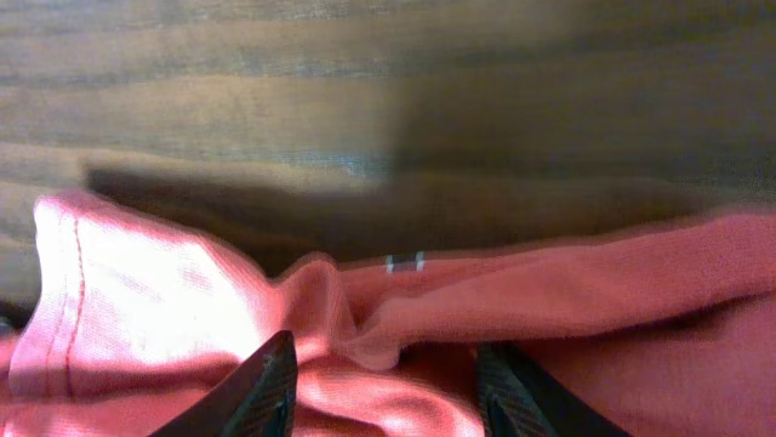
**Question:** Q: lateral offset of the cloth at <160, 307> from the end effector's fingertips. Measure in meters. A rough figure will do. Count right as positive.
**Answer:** -0.07

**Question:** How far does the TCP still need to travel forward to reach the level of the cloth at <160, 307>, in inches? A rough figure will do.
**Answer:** 1

